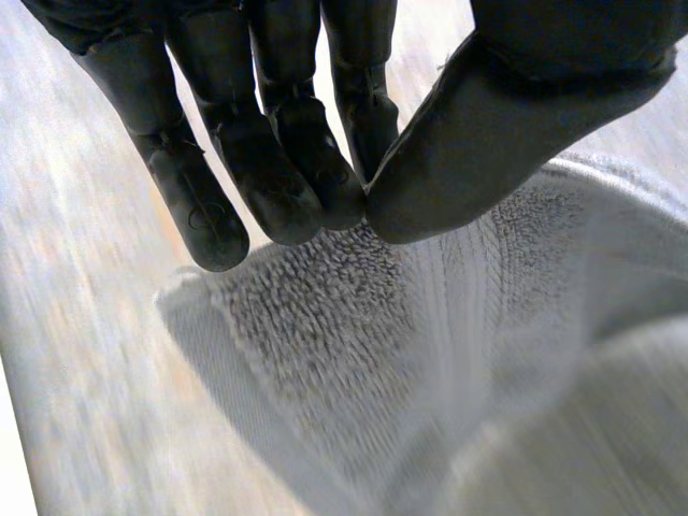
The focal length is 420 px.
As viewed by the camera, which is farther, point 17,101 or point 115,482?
point 17,101

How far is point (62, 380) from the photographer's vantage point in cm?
46.9

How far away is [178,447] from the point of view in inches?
17.86

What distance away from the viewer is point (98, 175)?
529 millimetres

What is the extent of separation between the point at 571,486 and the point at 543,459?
3.8cm

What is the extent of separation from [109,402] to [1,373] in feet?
0.400

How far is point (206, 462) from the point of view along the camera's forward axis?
0.450 metres

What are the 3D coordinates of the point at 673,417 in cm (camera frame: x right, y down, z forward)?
(37.0, 17.6, 47.2)

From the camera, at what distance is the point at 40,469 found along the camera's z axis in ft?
1.456

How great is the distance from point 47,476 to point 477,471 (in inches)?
18.01

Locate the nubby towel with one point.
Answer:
(324, 356)

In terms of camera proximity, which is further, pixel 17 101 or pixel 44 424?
pixel 17 101

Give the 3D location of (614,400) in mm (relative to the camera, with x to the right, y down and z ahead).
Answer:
(307, 158, 476)

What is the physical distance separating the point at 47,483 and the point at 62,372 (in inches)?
4.44

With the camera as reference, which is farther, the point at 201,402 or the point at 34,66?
the point at 34,66

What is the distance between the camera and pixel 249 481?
0.445 metres

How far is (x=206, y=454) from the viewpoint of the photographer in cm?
45.2

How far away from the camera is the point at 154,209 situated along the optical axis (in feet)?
1.718
